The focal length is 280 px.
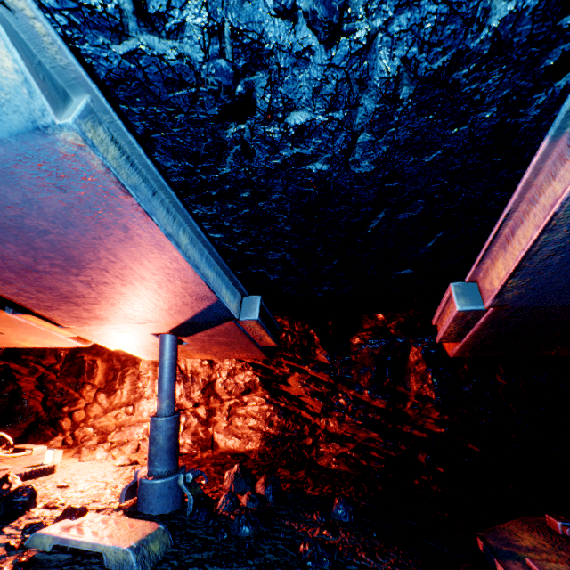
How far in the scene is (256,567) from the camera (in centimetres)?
173

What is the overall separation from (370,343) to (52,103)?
164 inches

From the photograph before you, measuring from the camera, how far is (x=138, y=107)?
1.18 m

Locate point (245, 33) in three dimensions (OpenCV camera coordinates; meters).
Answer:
(-0.14, -0.91, 1.03)

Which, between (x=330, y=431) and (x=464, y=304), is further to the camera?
(x=330, y=431)

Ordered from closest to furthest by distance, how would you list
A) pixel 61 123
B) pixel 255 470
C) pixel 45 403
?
pixel 61 123, pixel 255 470, pixel 45 403

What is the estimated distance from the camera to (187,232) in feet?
5.24

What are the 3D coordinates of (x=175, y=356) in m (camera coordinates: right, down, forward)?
(-1.01, 0.66, 2.63)

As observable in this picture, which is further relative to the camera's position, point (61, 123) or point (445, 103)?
point (445, 103)

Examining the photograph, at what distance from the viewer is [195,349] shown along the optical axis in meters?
2.96

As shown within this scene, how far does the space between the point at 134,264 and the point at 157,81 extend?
0.94 metres

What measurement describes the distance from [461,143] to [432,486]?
139 inches

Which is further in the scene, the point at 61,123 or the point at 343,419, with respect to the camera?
the point at 343,419

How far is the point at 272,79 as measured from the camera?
1.14 metres

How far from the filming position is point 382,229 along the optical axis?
5.61ft

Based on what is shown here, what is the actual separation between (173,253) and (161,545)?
187 centimetres

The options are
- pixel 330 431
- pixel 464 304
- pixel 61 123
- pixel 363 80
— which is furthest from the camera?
pixel 330 431

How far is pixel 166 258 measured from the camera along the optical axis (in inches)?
62.4

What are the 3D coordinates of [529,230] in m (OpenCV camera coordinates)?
(1.11, -0.25, 1.30)

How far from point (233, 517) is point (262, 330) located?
1485 mm

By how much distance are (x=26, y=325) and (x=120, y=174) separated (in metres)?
3.21

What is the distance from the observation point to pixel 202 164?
139cm

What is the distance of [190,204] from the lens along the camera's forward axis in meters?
1.60
